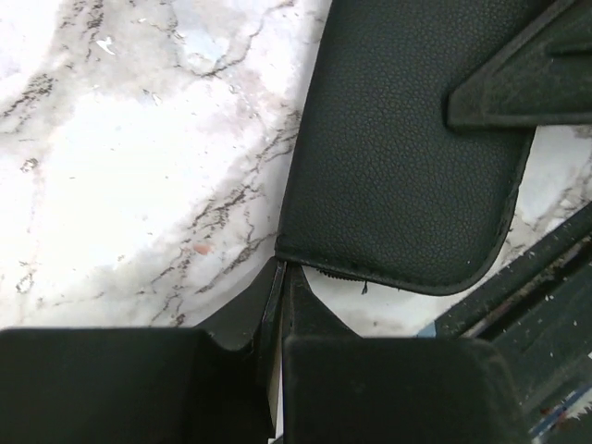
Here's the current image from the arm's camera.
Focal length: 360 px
I'd like the distance from the camera to the point at 347,264. (Unit: cm)
14.2 centimetres
Depth-wise, how much farther is the point at 511,327 than the point at 361,241 (cm)?
4.8 centimetres
The point at 294,274 or the point at 248,80, farther from camera?
the point at 248,80
